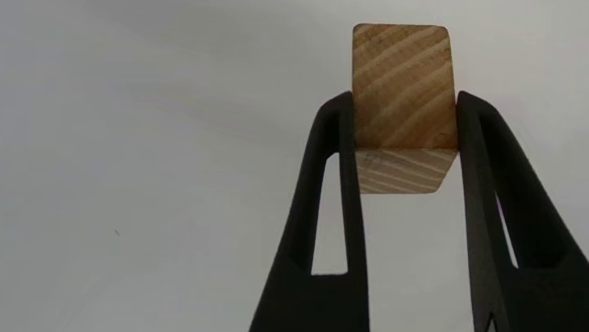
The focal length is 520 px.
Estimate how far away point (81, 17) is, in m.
0.252
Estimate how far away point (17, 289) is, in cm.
29.0
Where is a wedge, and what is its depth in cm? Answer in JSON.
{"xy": [403, 90], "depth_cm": 12.5}
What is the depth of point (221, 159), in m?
0.287
